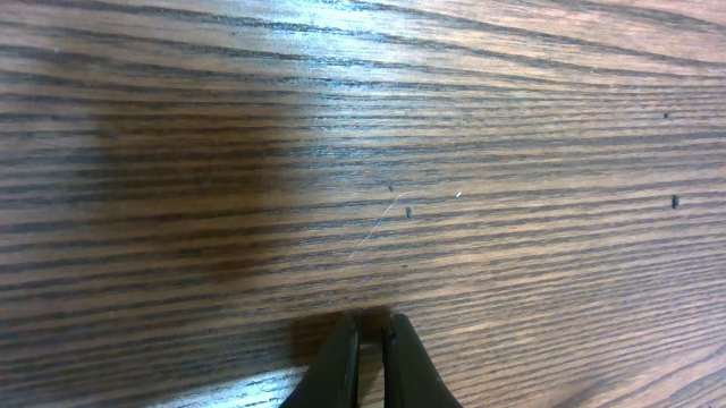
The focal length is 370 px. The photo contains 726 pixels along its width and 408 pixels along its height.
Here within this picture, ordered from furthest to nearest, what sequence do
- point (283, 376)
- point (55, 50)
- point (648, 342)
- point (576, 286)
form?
point (648, 342) > point (576, 286) > point (283, 376) > point (55, 50)

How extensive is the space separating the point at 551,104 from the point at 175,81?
9.1 cm

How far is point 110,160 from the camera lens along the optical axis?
0.070 meters

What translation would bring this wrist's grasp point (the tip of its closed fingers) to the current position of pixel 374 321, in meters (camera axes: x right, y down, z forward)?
(0.004, -0.003, 0.003)

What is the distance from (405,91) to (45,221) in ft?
0.255

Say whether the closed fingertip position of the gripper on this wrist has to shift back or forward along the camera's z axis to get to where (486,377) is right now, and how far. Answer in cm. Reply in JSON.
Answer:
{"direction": "forward", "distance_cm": 2.1}

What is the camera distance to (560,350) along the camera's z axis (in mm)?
124

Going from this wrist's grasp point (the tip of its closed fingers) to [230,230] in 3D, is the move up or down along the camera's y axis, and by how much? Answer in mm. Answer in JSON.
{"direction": "up", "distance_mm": 28}

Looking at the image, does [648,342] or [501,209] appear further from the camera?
[648,342]

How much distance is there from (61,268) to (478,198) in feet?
0.312

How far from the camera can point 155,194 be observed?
0.074 meters

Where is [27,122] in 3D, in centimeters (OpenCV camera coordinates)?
(-6.0, -1.5, 6.5)

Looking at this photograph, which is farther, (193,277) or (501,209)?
(501,209)

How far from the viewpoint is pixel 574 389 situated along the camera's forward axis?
5.19 inches

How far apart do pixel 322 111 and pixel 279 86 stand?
10 mm

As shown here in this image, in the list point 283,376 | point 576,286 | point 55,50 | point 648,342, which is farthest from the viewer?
point 648,342

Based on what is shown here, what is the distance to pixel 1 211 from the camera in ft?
0.220

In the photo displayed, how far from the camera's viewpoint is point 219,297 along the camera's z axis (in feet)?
0.274

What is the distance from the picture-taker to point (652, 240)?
125 mm

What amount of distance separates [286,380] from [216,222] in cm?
4.6

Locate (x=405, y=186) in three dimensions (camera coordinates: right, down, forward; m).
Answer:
(0.010, -0.005, 0.091)

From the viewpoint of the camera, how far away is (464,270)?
103 millimetres

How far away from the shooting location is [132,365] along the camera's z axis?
0.267 feet

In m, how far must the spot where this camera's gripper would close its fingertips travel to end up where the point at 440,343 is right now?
0.027

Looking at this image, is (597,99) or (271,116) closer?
(271,116)

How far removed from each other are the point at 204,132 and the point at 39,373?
0.061 m

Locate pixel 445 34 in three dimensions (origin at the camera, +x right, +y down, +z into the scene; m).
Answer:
(0.018, -0.039, 0.084)
